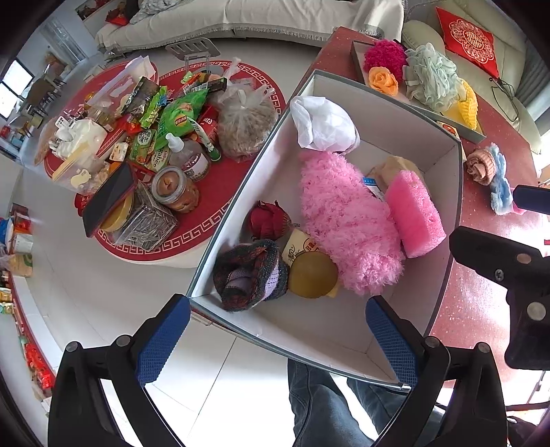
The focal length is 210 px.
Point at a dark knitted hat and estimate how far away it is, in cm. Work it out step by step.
Location: (249, 275)
Opposite edges: (239, 244), (260, 301)
Apparent size = √((260 - 239)² + (301 - 244)²) = 61 px
Actual size ≈ 5.1 cm
Distance from the camera = focal length · actual size / apparent size = 210 · 5.1 / 61 = 17.6 cm
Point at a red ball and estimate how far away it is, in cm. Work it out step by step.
Location: (270, 220)
Opposite edges: (247, 219), (291, 221)
Apparent size = √((291 - 247)² + (221 - 219)²) = 44 px
Actual size ≈ 4.6 cm
Distance from the camera = focal length · actual size / apparent size = 210 · 4.6 / 44 = 22.0 cm
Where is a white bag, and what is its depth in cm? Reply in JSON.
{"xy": [323, 124], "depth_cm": 18.1}
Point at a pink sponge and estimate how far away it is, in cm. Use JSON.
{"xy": [414, 215], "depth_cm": 14.8}
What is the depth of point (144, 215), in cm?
35.4
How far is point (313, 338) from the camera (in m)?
0.23
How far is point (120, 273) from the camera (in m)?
0.87
